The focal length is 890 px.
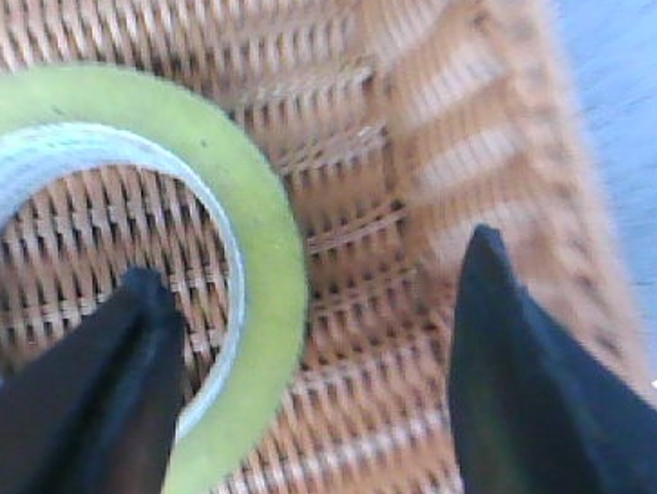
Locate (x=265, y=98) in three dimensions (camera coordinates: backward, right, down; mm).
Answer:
(-265, -19, -45)

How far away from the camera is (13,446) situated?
7.4 centimetres

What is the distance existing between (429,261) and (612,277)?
0.191 ft

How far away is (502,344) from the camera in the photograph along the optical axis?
0.104m

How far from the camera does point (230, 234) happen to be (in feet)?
0.692

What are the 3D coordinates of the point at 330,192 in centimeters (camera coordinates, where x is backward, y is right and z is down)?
(-26.3, 0.1, -1.6)

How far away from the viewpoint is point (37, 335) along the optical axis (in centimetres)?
25.6

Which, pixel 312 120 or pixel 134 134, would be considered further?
pixel 312 120

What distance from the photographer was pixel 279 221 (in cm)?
21.1

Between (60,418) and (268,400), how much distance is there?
0.440 ft

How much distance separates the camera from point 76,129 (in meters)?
0.211

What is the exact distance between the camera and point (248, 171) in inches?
8.31

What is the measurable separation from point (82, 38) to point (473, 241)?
0.597 ft

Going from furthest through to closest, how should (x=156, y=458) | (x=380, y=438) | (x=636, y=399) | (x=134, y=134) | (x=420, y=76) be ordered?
(x=380, y=438), (x=420, y=76), (x=134, y=134), (x=156, y=458), (x=636, y=399)

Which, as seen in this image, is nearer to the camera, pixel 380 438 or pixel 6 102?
pixel 6 102

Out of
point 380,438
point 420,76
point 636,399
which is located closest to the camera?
point 636,399

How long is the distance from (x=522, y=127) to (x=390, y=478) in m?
0.108

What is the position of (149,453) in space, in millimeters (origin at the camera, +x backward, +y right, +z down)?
(-104, -20, 23)

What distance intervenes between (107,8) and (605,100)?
0.522 ft

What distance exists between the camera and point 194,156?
211 mm

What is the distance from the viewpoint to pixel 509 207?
0.223m

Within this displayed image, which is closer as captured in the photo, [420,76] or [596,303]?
[596,303]

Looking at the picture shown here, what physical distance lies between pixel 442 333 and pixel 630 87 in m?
0.101
